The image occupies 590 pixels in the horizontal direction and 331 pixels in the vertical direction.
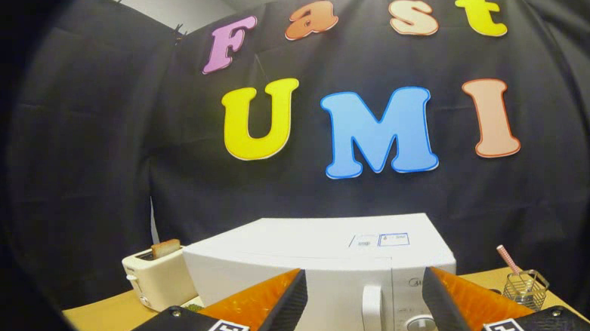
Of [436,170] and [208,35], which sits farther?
[208,35]

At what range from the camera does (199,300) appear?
0.587 m

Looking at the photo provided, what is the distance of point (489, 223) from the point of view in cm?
53.2

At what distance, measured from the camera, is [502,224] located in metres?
0.512

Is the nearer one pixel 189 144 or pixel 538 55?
pixel 538 55

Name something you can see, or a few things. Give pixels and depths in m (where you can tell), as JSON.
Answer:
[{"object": "microwave", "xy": [324, 286], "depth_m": 0.271}, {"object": "round dial", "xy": [421, 324], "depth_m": 0.215}, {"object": "cream toaster", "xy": [155, 279]}, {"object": "upright handle", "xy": [372, 320]}, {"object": "pink striped straw", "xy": [507, 258], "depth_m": 0.308}, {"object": "small wire basket", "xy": [526, 286]}]

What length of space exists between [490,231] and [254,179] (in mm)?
789

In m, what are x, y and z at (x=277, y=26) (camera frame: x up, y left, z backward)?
(0.675, 0.126, -0.908)

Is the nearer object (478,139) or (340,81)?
(478,139)

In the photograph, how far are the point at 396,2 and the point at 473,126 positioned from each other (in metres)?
0.643

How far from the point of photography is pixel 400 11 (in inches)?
27.53

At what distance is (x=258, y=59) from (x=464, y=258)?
109.9 centimetres

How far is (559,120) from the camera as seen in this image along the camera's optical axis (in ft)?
1.337

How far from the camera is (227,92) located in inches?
37.41

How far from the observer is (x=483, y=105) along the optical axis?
0.564 m

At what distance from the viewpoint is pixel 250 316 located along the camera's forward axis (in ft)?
0.306

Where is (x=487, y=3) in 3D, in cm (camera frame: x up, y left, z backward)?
(78.9, -67.2, -54.8)

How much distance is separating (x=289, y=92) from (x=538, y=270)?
1.083m
